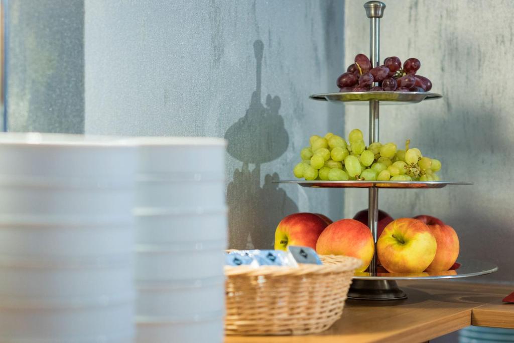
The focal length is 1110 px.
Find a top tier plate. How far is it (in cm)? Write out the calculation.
Location: (377, 97)
Edge pixels: (308, 97), (441, 97)
Size in the image = 441 − 308 = 133 px
Real size ≈ 18.5 cm
Distance = focal length × real size ÷ size in the image = 1110 × 18.5 ÷ 133 = 154.4 cm
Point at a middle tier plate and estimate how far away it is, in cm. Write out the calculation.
Location: (371, 185)
Edge pixels: (273, 181), (472, 183)
Size in the image = √((472 − 273)² + (183 − 181)²) = 199 px
Real size ≈ 26.6 cm
Distance = focal length × real size ÷ size in the image = 1110 × 26.6 ÷ 199 = 148.4 cm
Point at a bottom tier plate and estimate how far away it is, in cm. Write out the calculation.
Location: (453, 273)
Edge pixels: (353, 277), (497, 267)
Size in the image = √((497 − 353)² + (277 − 267)²) = 144 px
Real size ≈ 19.1 cm
Distance = focal length × real size ÷ size in the image = 1110 × 19.1 ÷ 144 = 147.2 cm
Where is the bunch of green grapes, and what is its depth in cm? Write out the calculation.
Location: (363, 160)
Edge pixels: (300, 155), (440, 165)
Size in the image = √((440 − 300)² + (165 − 155)²) = 140 px
Real size ≈ 19.5 cm
Distance = focal length × real size ÷ size in the image = 1110 × 19.5 ÷ 140 = 154.6 cm
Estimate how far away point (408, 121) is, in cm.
184.3
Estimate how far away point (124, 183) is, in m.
1.029
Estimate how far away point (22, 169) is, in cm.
100.4
